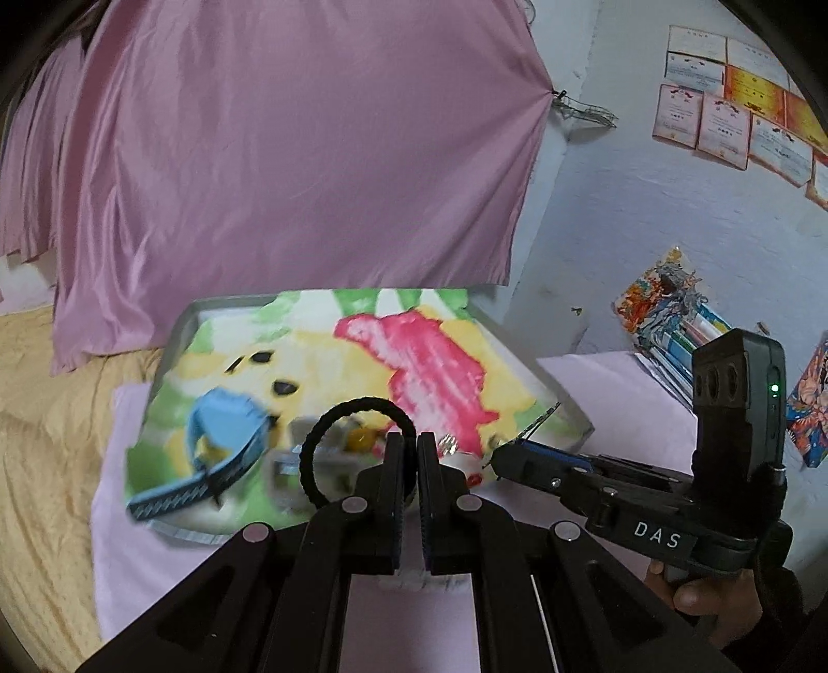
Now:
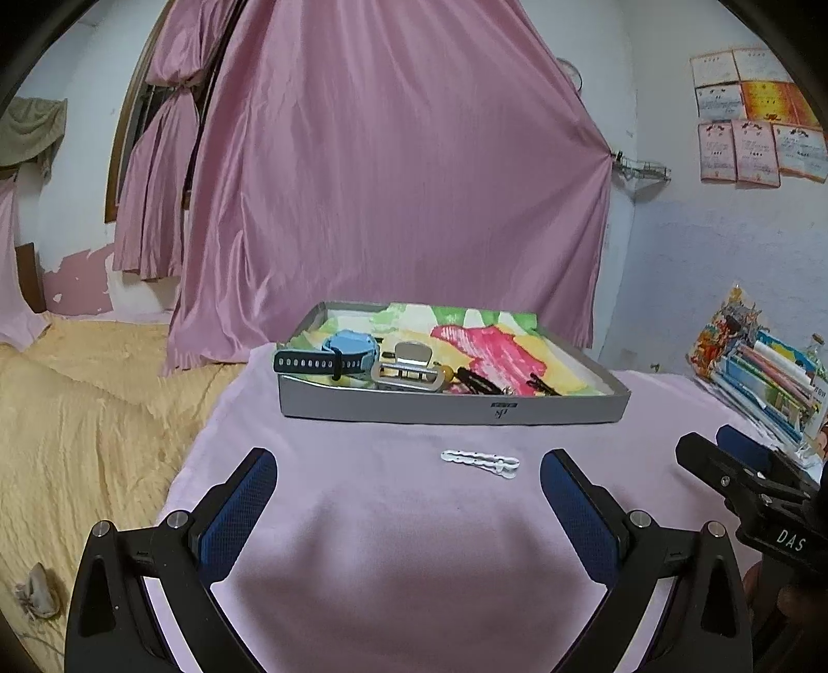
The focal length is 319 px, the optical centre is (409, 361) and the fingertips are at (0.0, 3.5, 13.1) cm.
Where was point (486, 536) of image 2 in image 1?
out of view
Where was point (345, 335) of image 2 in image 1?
[218, 403]
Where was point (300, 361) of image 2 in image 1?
[162, 505]
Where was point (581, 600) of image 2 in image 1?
out of view
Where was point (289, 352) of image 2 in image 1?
[144, 501]
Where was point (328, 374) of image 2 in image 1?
[205, 497]
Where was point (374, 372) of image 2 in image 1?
[265, 474]
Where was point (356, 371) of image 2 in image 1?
[240, 474]
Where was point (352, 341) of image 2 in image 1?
[227, 418]
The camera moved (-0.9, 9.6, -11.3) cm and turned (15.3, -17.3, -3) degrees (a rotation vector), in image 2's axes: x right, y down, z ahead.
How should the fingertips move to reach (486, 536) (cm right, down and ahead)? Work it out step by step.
Match in image 1: out of view, so can't triangulate
Depth by eye ≈ 16.3 cm
Right of the camera ≈ 4.5 cm
Down from the camera ≈ 10.2 cm
Offset = (right, down, depth) − fingertips = (4.5, 10.2, 16.3) − (0.0, 3.5, 13.1) = (4.5, 6.7, 3.2) cm
Between the fingers? no
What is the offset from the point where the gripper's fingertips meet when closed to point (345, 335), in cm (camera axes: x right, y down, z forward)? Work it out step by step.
Match in image 1: (218, 403)
Lens distortion: noticeable, but triangulation still works here
With the camera's turn undone = (218, 403) rotated by (-15.3, 17.3, 3) degrees = (320, 477)
Shift in y = 477 − 335 = 142 px
Pixels from centre = 477 − 361 = 116 px
Depth = (focal length × move down − pixels from centre × move ahead) / shift = (319 × 9.6 − 116 × (-11.3)) / 142 = (3062.4 − (-1310.8)) / 142 = 4373.2 / 142 = 30.8 cm
Right of the camera = (x − centre x) × depth / focal length = (345 − 409) × 30.8 / 319 = -6.2 cm
Down from the camera = (y − centre y) × depth / focal length = (335 − 361) × 30.8 / 319 = -2.5 cm
Offset = (right, down, depth) − fingertips = (-6.2, -2.5, 30.8) − (0.0, 3.5, 13.1) = (-6.2, -6.0, 17.7) cm
Between the fingers? no
